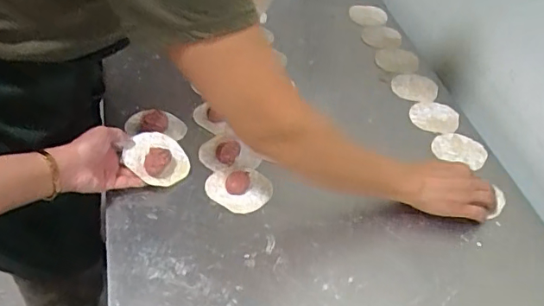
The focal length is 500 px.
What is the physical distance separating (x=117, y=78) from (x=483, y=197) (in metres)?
0.634

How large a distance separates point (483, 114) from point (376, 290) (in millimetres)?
449

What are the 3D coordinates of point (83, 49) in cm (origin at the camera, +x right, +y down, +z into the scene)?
(-20.7, -11.3, 55.2)

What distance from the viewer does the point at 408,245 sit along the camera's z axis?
679 millimetres

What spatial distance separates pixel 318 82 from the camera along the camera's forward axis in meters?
0.913

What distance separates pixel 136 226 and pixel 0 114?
0.696 ft

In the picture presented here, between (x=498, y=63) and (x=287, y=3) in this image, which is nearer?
(x=498, y=63)

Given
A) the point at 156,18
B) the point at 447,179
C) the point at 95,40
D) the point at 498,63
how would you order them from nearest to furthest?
the point at 156,18
the point at 95,40
the point at 447,179
the point at 498,63

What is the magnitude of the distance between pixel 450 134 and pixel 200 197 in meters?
0.425

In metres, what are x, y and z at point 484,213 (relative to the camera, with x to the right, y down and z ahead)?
(0.292, 0.082, 0.692)

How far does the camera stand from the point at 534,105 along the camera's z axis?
765 millimetres

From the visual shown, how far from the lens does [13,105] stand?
621mm

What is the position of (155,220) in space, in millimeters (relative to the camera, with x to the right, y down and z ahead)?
(-149, 87, 649)

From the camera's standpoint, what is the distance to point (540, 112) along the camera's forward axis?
0.758 metres

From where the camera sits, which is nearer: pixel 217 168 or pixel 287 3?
pixel 217 168

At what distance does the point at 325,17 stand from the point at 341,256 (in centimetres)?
56.6

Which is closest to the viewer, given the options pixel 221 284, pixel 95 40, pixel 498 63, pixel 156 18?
pixel 156 18

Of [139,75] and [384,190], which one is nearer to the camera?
[384,190]

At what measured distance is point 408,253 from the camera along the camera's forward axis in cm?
66.7

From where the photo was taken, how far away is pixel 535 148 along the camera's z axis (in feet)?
2.605

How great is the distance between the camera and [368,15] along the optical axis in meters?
1.069

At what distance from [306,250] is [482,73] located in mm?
475

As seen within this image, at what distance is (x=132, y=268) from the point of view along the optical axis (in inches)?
23.62
